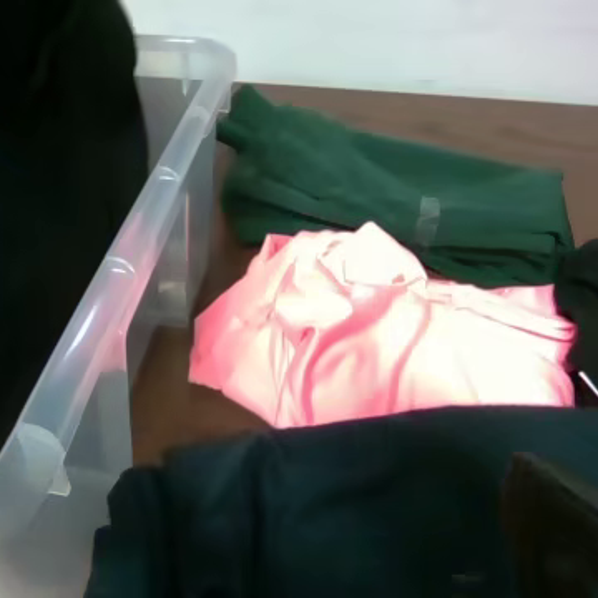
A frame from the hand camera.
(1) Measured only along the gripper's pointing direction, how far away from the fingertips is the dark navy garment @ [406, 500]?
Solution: 2.6 in
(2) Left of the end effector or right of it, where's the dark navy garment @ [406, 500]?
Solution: right
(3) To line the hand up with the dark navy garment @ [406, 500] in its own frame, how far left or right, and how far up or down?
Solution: right 2.3 in and down 2.7 in
